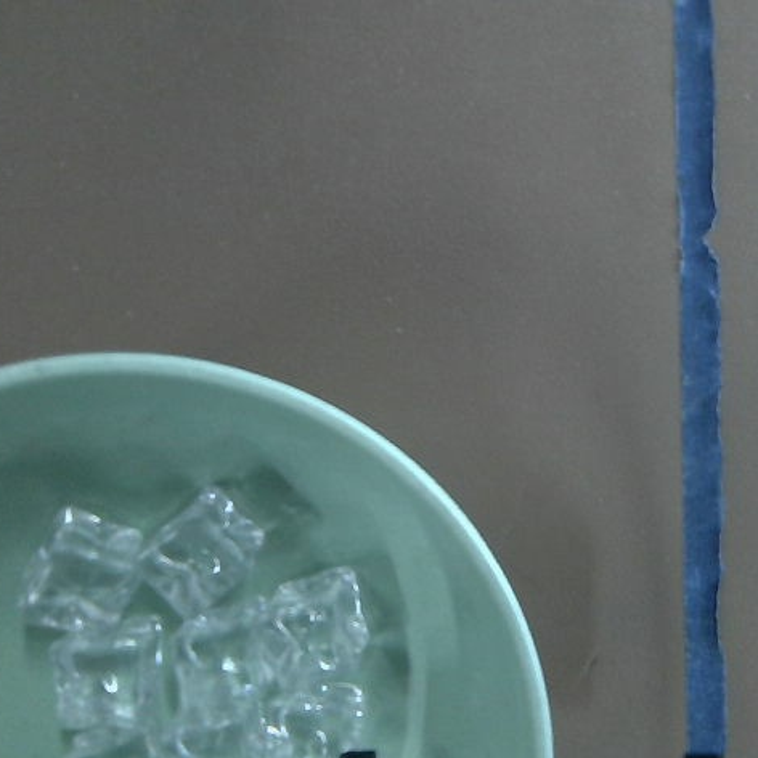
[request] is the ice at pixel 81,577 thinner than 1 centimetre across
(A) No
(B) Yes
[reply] (A)
